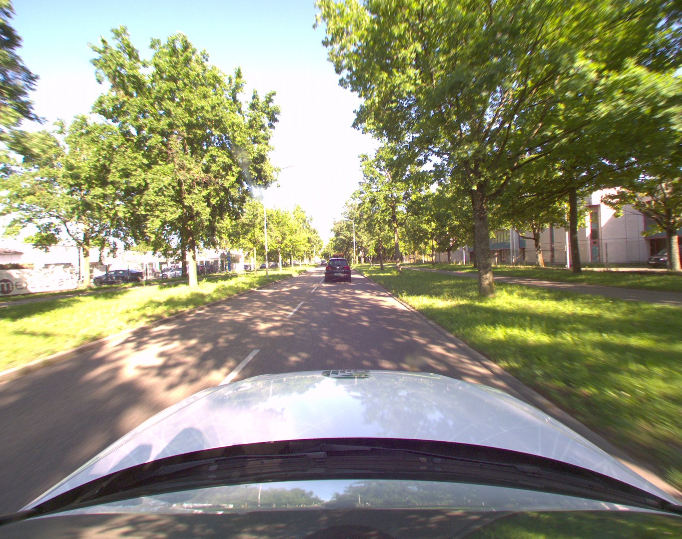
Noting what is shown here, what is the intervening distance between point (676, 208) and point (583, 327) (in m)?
15.3

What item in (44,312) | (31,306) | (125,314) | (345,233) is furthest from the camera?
(345,233)

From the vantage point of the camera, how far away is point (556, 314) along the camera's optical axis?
6498 mm

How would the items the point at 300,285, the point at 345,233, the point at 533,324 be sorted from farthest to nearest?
the point at 345,233 → the point at 300,285 → the point at 533,324

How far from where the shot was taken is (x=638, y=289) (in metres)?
9.73

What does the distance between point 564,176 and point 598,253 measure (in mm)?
21390

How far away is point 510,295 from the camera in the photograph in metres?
9.56

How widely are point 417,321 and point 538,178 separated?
41.3ft

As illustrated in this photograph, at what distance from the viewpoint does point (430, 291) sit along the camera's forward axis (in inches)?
476

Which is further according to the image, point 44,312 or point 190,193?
point 190,193

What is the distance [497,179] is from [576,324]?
4.45 metres

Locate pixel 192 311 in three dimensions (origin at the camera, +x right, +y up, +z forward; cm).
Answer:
(-486, -136, 976)

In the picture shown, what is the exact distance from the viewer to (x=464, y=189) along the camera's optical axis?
1001 centimetres

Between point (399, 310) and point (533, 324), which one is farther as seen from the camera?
point (399, 310)

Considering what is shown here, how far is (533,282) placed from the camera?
13.2m

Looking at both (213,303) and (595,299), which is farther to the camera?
(213,303)

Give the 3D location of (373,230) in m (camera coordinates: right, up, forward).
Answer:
(3.52, 4.21, 32.17)

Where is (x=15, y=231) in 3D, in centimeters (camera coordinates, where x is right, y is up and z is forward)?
(-1875, 217, 1703)

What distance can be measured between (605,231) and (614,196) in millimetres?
16674

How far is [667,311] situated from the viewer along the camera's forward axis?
6.09 meters

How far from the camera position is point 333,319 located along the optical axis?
7.68 meters

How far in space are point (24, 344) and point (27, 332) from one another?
6.28ft

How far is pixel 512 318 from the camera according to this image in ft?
20.4
